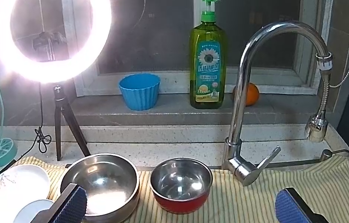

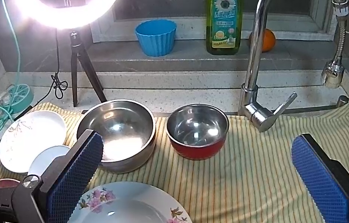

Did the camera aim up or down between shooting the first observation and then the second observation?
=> down
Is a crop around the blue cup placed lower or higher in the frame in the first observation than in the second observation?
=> lower
